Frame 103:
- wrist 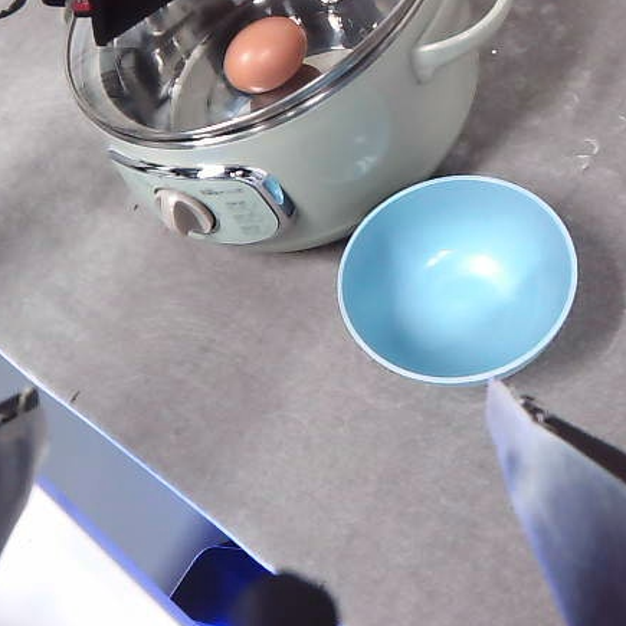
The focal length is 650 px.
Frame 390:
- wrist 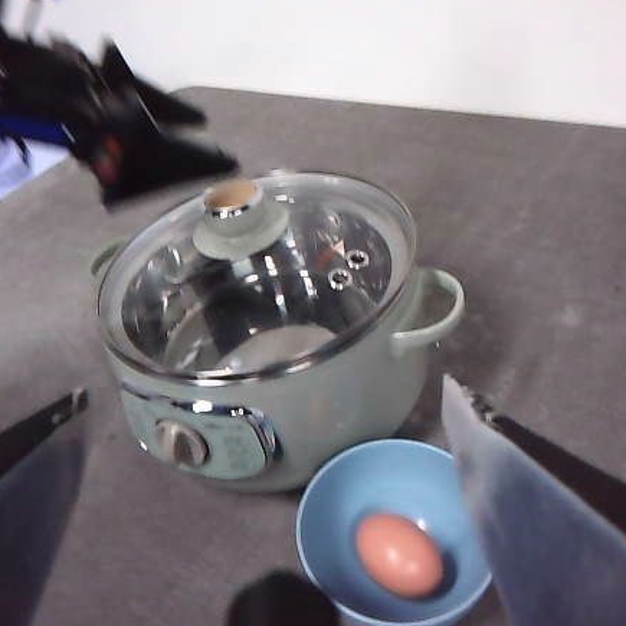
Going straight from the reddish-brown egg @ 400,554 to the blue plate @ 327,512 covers 2 inches.
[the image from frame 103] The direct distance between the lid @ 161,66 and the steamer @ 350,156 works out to 7 inches.
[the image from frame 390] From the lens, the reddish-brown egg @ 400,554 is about 15 inches away.
